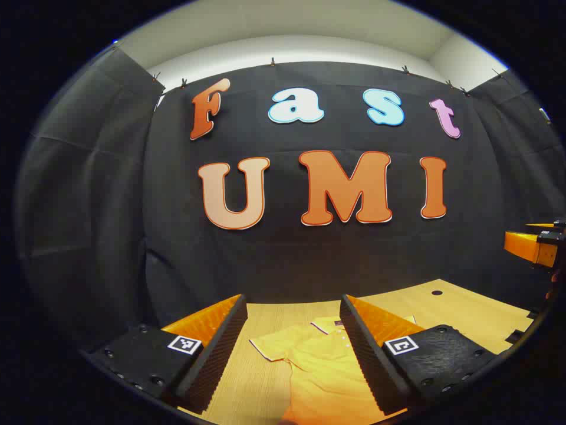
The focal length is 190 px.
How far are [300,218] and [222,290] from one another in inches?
19.25

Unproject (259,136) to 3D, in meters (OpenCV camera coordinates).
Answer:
(-0.100, -0.350, 0.708)

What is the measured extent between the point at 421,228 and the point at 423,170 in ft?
0.961

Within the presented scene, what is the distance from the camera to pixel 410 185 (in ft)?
2.149

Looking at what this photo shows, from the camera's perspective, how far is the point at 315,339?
0.435 metres

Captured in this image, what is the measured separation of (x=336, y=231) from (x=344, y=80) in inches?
31.99

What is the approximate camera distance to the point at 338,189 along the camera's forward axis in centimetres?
68.2

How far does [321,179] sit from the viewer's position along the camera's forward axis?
68.8 cm

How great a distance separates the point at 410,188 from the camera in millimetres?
656

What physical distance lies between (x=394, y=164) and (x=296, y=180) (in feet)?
1.363

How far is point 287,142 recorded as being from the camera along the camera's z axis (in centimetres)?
70.1

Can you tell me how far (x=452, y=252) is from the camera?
2.101 feet

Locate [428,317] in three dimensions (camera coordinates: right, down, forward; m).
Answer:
(0.503, 0.414, 0.406)

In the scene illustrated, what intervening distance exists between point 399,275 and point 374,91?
98.4 centimetres

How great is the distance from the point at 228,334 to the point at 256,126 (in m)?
0.791

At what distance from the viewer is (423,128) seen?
2.066 ft

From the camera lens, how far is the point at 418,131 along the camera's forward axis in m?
0.634

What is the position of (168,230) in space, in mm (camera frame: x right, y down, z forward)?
(-488, 83, 697)
